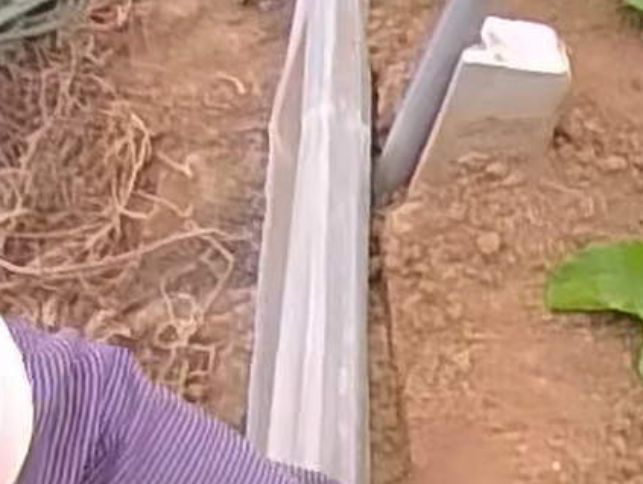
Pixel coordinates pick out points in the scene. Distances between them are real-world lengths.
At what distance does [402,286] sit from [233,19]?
73.4 cm

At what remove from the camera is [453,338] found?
2.587ft

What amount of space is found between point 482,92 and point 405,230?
0.121m

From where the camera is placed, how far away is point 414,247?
0.857 metres

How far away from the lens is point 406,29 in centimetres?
109.8

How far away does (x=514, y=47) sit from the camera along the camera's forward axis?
0.904m

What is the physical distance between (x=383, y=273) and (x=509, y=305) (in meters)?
0.112

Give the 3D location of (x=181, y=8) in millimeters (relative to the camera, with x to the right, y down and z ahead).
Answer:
(-182, -304, 1534)

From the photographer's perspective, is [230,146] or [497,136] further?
[230,146]

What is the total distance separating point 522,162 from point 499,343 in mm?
188

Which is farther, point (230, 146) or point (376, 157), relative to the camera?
point (230, 146)

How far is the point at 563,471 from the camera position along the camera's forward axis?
0.686 metres

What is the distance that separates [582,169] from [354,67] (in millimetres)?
241

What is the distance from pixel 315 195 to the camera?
36.45 inches

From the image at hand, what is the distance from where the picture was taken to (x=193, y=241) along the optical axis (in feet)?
3.729

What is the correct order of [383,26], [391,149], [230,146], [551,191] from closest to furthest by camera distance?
[551,191]
[391,149]
[383,26]
[230,146]

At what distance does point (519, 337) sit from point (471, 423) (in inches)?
2.82

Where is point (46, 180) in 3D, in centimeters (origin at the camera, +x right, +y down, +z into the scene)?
(-28.5, -6.4, 122.8)

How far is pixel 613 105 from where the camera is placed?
100.0 centimetres

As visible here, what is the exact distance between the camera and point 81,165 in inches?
48.60

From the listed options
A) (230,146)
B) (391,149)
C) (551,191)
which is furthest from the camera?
(230,146)

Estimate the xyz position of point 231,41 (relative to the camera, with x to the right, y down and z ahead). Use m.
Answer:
(-0.111, -0.248, 1.458)

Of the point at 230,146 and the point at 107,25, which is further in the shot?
the point at 107,25
